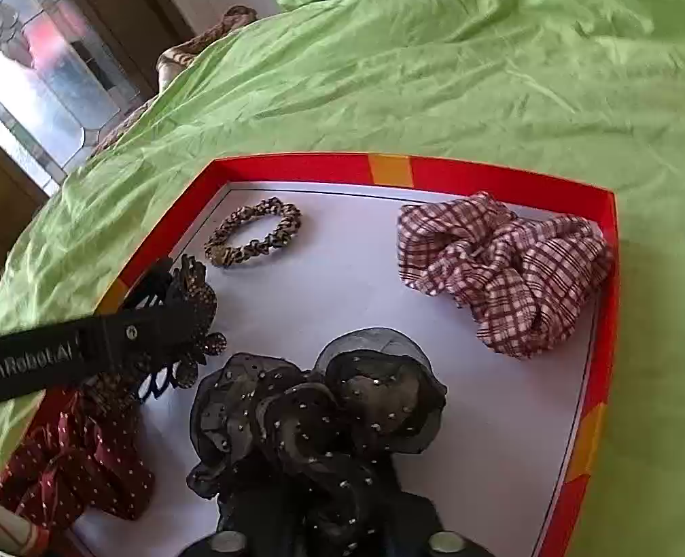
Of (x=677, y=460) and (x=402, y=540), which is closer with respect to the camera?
(x=402, y=540)

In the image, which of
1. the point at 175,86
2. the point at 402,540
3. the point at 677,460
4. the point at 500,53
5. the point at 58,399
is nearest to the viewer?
the point at 402,540

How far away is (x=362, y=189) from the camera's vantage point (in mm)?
253

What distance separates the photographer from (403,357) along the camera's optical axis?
112 millimetres

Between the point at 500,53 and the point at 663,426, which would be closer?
the point at 663,426

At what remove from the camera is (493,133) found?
265mm

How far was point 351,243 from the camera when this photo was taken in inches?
8.99

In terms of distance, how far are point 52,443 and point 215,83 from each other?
0.469 metres

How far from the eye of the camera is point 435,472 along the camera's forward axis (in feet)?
0.457

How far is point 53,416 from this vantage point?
0.662 ft

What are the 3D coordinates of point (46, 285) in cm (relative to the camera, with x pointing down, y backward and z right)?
(-0.5, -30.7, -26.4)

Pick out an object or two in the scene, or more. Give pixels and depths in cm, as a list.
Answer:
- black organza scrunchie (316,407): 9.5 cm

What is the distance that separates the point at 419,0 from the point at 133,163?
36.2 centimetres

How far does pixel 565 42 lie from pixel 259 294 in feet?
1.288

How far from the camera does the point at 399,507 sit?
0.079 m

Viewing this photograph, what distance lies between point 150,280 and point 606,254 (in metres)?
0.217

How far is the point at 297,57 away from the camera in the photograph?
435 millimetres

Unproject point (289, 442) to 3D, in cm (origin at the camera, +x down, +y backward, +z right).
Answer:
(3.7, -8.9, -1.2)
